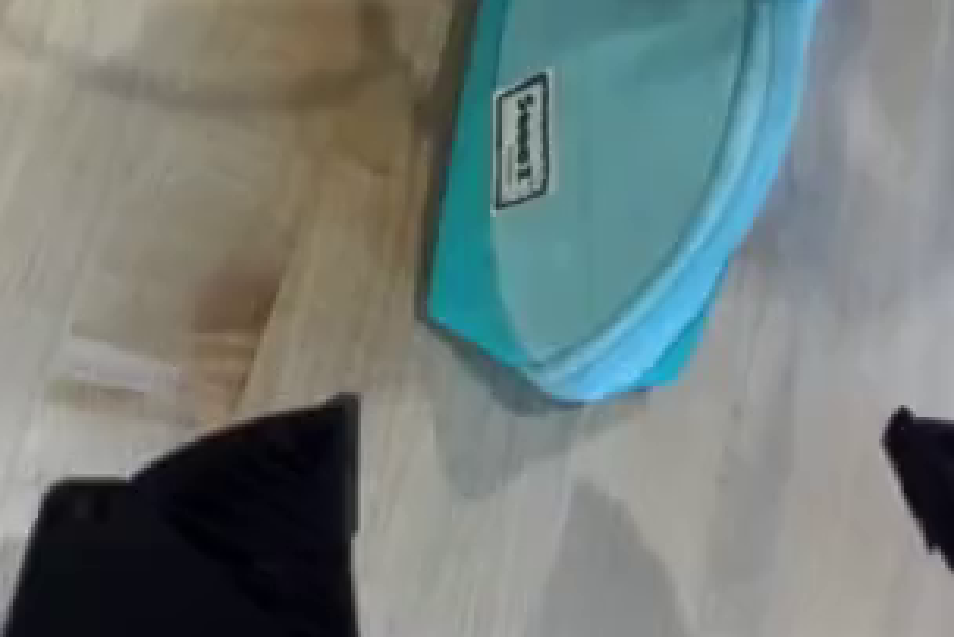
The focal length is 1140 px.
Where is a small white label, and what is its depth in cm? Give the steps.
Pixel: (525, 164)
Endpoints: (524, 83), (524, 202)
Size in the image = 202 - 83 = 119 px
Actual size ~ 3.1 cm
Depth = focal length * actual size / size in the image = 1140 * 3.1 / 119 = 29.7 cm
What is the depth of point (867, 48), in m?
0.388
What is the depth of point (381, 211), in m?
0.318
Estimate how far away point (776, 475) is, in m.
0.335
